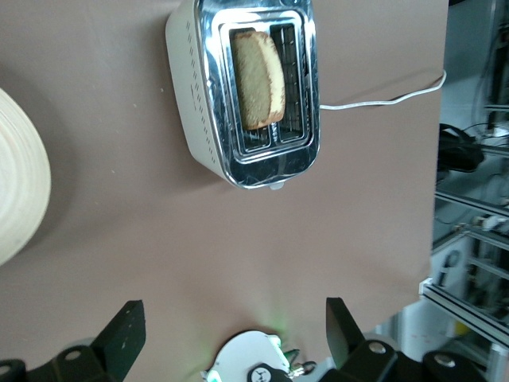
[request] I want to know how far the toaster at (200,95) is from the camera. [inches]
[reply] Its depth is about 14.5 inches.
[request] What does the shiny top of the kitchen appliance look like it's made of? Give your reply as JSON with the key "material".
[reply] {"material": "metal"}
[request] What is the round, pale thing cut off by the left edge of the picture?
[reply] It looks like a white plate or shallow dish.
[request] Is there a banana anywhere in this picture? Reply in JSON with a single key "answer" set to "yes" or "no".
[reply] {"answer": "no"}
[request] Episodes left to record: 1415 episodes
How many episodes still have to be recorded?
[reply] There are 1415 episodes left to record.
